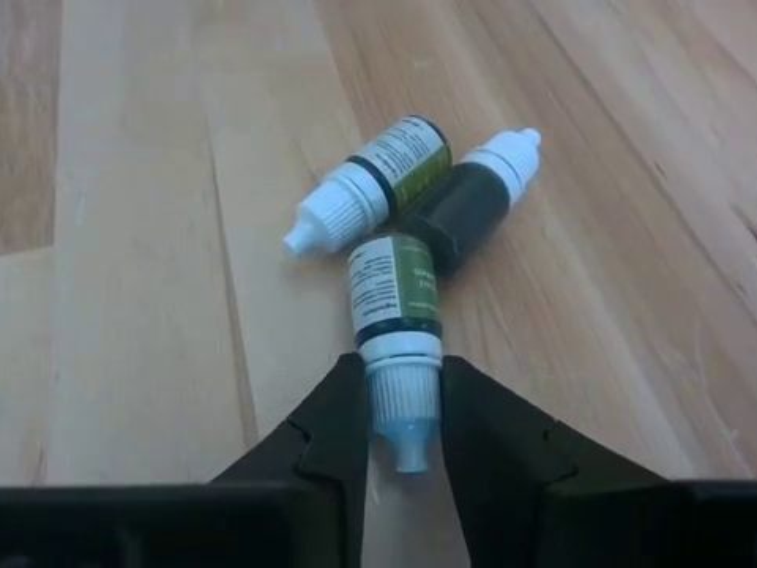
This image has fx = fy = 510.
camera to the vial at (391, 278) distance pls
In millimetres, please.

Looks like 107mm.

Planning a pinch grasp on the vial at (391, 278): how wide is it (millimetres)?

Roughly 16mm.

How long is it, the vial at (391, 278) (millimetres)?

It's about 48mm long.

